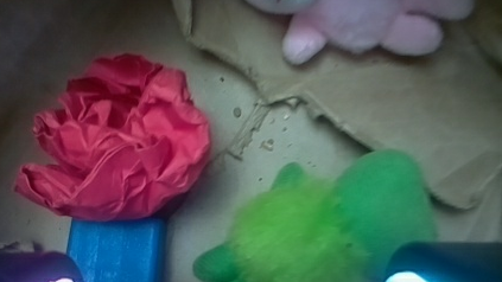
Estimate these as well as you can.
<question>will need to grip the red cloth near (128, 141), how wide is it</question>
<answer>48 mm</answer>
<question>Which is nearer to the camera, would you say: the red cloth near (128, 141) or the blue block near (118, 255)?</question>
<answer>the red cloth</answer>
